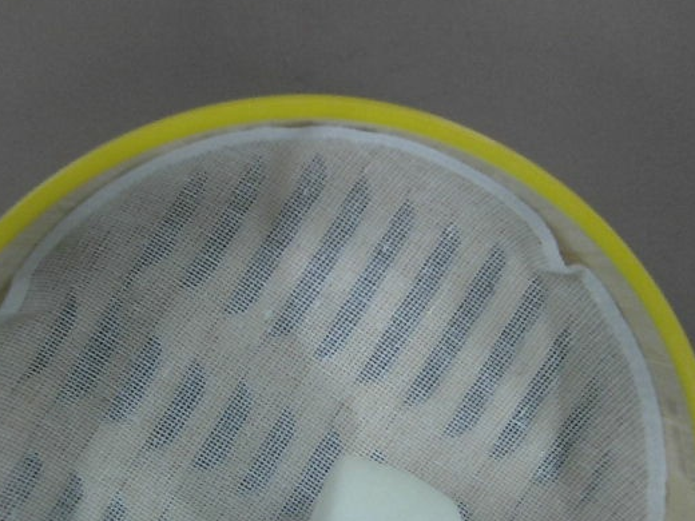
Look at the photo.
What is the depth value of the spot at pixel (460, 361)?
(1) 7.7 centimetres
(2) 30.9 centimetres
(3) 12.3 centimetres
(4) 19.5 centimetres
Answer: (4)
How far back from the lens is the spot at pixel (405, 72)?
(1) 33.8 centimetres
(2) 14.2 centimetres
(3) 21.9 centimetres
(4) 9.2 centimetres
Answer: (3)
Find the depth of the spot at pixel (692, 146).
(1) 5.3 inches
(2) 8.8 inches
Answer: (2)
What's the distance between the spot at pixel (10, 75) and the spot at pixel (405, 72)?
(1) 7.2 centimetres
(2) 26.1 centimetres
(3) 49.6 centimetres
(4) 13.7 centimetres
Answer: (4)
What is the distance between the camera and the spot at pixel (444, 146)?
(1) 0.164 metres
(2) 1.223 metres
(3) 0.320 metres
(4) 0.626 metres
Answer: (1)
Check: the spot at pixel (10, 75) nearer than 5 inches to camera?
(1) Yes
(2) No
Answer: (2)
